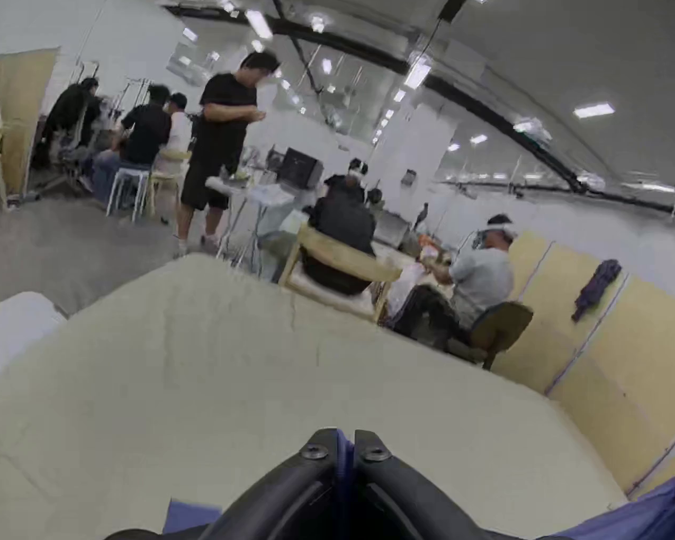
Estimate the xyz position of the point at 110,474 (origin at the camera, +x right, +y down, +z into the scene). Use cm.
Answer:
(-36.4, 30.6, 30.8)

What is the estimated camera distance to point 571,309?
181.0 cm

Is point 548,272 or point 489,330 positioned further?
point 548,272

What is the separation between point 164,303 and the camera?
775 millimetres

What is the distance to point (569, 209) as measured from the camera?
6914 millimetres

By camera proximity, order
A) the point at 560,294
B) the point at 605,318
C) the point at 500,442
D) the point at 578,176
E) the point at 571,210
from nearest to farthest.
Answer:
the point at 500,442
the point at 605,318
the point at 560,294
the point at 578,176
the point at 571,210

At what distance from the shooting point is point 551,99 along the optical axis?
5.347 m

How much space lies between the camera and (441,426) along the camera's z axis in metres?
0.764

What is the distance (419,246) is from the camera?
22.023ft

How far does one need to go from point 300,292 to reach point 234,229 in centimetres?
88.2

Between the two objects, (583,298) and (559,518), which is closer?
(559,518)

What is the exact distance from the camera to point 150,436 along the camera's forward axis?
1.345 ft

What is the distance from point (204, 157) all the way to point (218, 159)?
0.345ft

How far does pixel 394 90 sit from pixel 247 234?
6484mm

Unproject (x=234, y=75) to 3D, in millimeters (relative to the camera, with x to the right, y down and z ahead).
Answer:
(-727, -1378, 1780)

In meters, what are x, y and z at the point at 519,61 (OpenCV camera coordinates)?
(3.875, -4.715, 4.820)

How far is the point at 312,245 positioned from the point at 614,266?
2.047 metres

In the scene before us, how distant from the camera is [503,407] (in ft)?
3.286

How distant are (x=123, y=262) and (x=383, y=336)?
1762mm

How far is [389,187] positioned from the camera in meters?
6.521

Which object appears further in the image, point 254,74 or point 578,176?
point 578,176

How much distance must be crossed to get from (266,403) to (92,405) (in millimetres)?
371

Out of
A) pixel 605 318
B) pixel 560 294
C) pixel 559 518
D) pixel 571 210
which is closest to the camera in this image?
pixel 559 518
